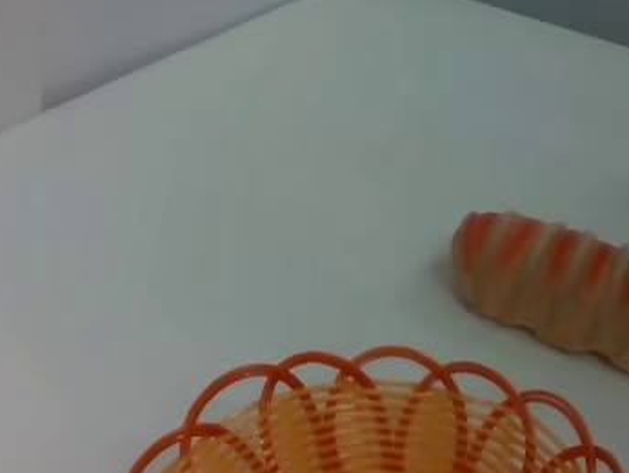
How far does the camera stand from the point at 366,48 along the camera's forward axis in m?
0.728

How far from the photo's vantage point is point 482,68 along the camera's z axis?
2.385 feet

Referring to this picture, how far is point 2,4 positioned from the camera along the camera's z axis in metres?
0.517

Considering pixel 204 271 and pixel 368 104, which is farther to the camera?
pixel 368 104

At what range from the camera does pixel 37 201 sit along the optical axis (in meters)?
0.501

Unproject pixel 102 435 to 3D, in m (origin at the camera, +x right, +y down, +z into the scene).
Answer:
(-0.072, 0.068, 0.376)

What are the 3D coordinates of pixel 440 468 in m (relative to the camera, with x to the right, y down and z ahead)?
(0.041, 0.075, 0.357)

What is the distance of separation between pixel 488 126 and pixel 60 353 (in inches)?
12.87

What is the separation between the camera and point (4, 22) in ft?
1.718

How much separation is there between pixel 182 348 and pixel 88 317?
40 millimetres

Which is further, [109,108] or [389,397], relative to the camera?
[109,108]

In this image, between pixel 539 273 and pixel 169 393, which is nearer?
pixel 169 393

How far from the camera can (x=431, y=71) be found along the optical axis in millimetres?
710

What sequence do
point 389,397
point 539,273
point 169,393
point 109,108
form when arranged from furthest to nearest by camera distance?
point 109,108
point 539,273
point 169,393
point 389,397

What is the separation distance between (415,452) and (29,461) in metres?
0.125

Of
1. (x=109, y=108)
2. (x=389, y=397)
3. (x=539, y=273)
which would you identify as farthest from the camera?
(x=109, y=108)

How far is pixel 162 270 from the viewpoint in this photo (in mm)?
468

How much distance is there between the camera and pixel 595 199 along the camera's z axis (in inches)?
23.13

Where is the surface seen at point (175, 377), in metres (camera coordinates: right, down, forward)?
(-0.051, 0.052, 0.409)

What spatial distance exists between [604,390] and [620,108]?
309 millimetres

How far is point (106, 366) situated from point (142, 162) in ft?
0.533

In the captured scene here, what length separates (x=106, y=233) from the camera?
48.6cm
